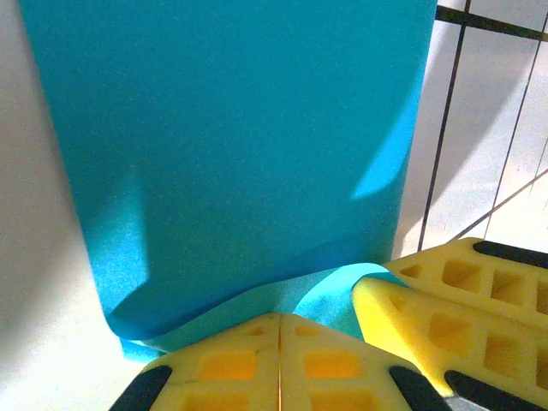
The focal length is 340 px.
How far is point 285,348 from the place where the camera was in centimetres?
7.1

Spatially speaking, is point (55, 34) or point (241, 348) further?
point (241, 348)

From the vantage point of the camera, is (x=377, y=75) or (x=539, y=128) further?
(x=539, y=128)

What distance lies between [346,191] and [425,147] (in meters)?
0.049

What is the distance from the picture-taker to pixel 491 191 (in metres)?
0.201

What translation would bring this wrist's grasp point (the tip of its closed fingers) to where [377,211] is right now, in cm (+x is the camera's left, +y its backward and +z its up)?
(-3.3, -1.7, 3.3)

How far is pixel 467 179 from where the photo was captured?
16.7 centimetres

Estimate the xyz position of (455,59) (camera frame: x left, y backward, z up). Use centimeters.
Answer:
(-6.6, -12.0, 5.3)

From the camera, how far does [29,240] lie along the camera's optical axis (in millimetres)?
49

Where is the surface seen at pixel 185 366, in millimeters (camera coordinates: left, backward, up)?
(17, -65, -30)

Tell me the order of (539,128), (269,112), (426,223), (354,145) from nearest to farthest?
(269,112) → (354,145) → (426,223) → (539,128)

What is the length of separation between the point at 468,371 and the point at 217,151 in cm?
8.1

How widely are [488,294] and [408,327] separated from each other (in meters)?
0.026

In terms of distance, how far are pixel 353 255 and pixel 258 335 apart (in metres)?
0.045

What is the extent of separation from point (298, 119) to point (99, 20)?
0.042 metres

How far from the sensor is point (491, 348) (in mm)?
90

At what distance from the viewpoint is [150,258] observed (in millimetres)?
62

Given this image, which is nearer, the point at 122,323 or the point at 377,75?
the point at 122,323

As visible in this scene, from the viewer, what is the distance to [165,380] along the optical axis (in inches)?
2.37

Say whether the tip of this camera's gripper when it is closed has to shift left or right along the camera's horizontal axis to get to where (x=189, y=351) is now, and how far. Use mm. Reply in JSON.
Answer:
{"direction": "left", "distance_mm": 19}

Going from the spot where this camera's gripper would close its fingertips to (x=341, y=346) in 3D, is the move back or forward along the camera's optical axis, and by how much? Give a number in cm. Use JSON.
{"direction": "back", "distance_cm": 2.2}

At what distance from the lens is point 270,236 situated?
0.267 ft

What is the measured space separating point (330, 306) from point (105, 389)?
0.064m

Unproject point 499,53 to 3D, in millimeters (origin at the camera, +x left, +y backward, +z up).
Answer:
(-99, -146, 67)

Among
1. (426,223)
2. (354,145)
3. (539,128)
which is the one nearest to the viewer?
(354,145)

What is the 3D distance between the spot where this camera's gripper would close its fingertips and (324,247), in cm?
2.7

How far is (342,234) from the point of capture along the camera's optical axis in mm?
101
